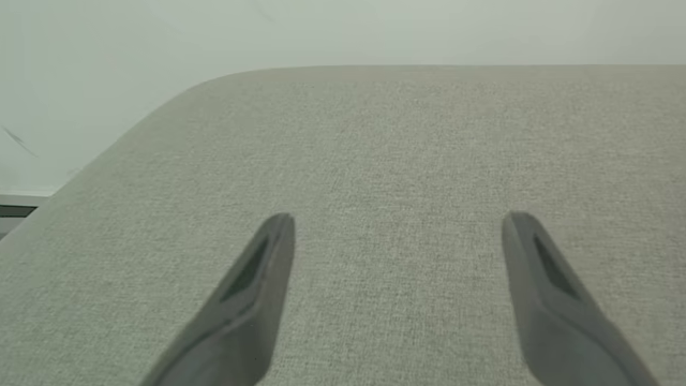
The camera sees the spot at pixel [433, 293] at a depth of 23.4 cm.
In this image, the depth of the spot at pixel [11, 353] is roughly 25.3 cm.
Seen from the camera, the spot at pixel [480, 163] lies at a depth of 30.7 cm.
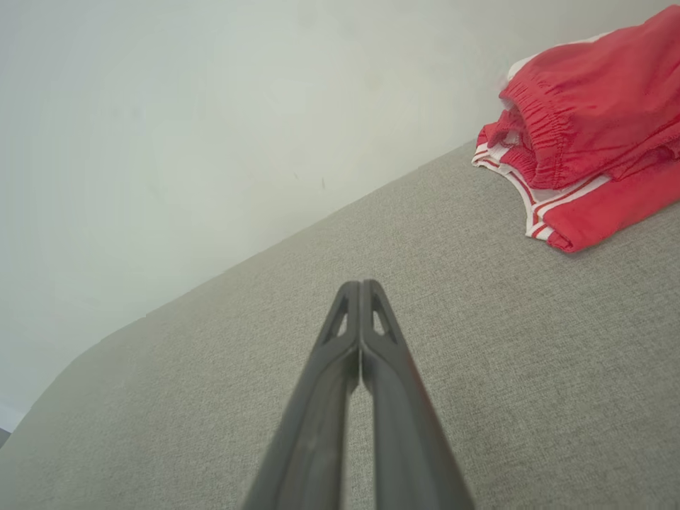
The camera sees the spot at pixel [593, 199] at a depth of 20.3 cm.
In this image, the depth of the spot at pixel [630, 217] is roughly 18.8 cm.
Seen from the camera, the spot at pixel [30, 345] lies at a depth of 87.7 cm.
